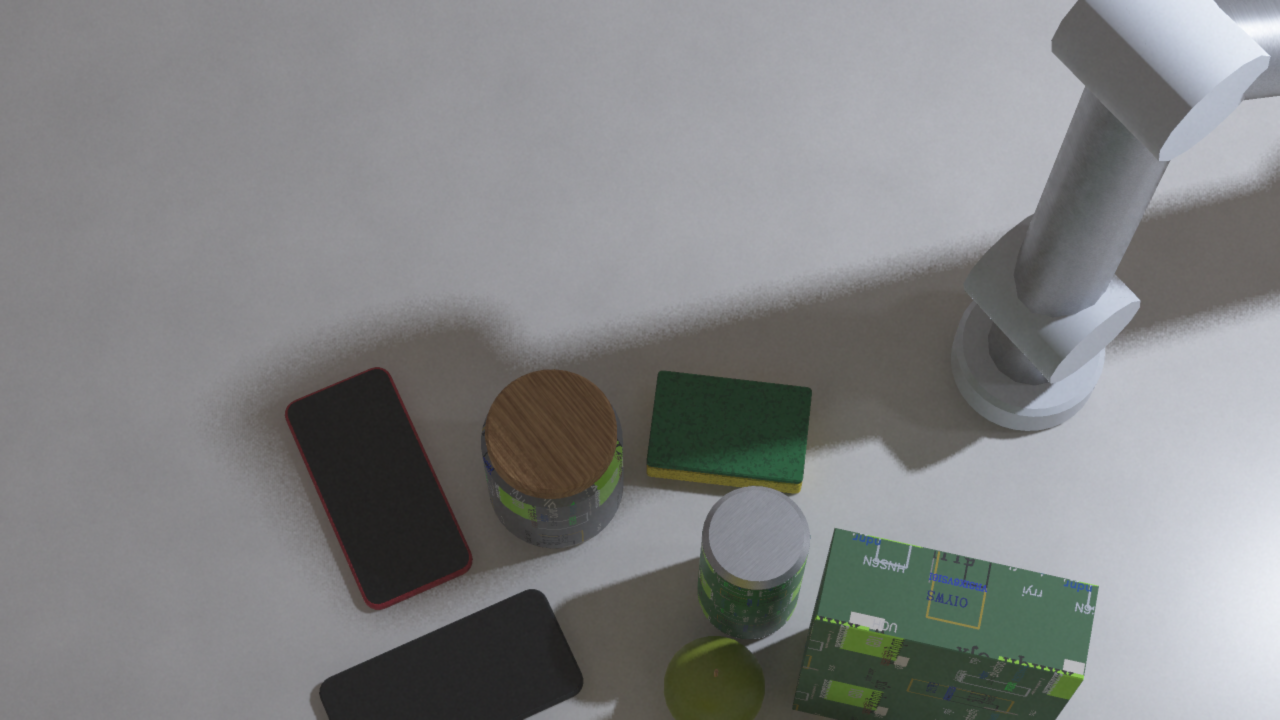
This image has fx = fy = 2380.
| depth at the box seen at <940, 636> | 133 centimetres. |
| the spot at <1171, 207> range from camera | 166 centimetres. |
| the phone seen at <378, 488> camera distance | 158 centimetres. |
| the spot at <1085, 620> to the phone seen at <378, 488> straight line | 49 centimetres. |
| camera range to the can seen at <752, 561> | 144 centimetres. |
